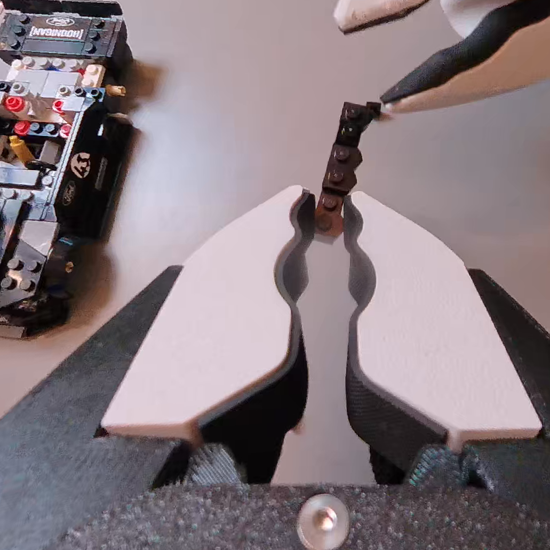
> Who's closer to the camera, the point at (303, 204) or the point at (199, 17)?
the point at (303, 204)
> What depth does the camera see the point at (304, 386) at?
approx. 8.8 centimeters
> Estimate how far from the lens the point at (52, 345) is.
approx. 22.0 centimeters
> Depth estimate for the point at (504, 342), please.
approx. 7.4 centimeters
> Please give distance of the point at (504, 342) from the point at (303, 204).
approx. 6.3 centimeters
